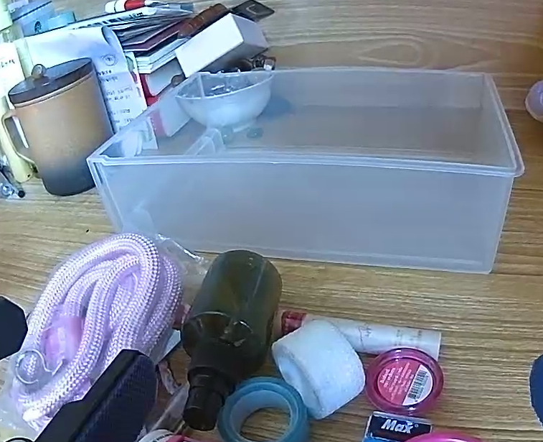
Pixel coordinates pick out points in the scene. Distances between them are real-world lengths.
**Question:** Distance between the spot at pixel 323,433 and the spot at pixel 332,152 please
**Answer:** 256 millimetres

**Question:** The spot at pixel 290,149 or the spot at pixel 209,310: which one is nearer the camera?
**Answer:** the spot at pixel 209,310

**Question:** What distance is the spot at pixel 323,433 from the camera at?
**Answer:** 177 millimetres

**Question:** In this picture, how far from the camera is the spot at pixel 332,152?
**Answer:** 381 millimetres

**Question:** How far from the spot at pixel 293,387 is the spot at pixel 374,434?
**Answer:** 40 millimetres

